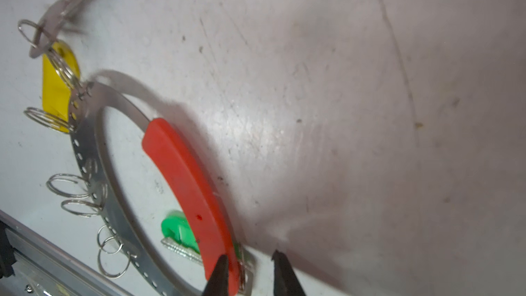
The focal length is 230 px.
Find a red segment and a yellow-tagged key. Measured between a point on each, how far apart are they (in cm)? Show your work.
Red segment: at (187, 185), depth ~ 9.6 cm
Yellow-tagged key: at (72, 4), depth ~ 9.7 cm
Offset across the image ~ 8.5 cm
Depth offset = 9.7 - 9.6 = 0.1 cm
Straight-line distance = sqrt(offset across the image**2 + depth offset**2) = sqrt(8.5**2 + 0.1**2) = 8.5 cm
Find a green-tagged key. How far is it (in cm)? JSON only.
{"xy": [176, 229], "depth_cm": 12.1}
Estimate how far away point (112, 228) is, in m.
0.144
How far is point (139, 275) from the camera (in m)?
0.157
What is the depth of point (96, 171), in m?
0.130
